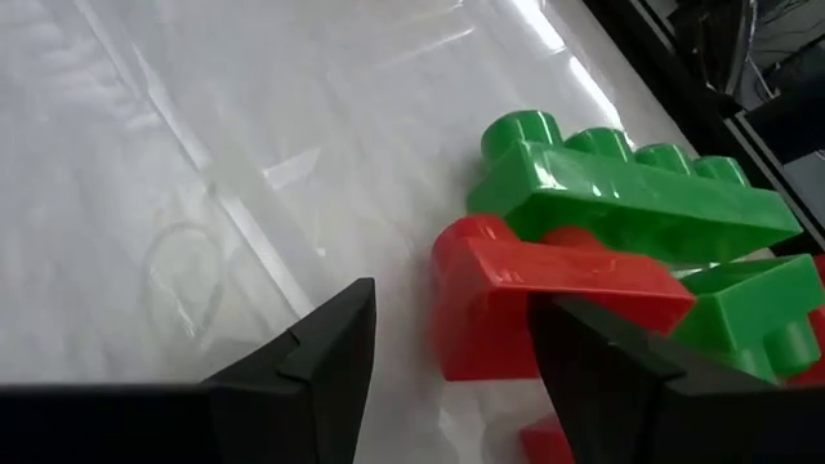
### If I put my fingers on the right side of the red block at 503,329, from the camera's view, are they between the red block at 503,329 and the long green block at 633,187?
yes

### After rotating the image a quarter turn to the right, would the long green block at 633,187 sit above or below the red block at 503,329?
below

